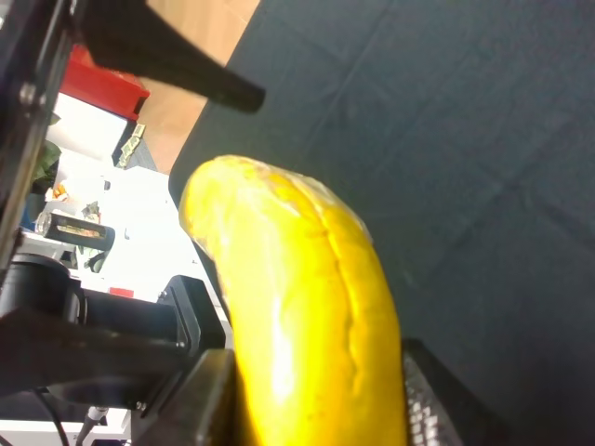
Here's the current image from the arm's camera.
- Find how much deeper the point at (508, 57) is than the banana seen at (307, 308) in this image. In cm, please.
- roughly 25.4 centimetres
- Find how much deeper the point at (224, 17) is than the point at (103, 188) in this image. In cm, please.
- roughly 75.8 centimetres
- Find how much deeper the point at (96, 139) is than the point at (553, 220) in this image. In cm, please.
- roughly 266.5 centimetres
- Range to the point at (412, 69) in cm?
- roughly 41.7 centimetres
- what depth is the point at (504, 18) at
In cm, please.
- roughly 36.4 centimetres
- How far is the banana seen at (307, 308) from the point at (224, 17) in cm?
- roughly 244.0 centimetres
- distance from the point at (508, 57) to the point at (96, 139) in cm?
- roughly 289.7 centimetres
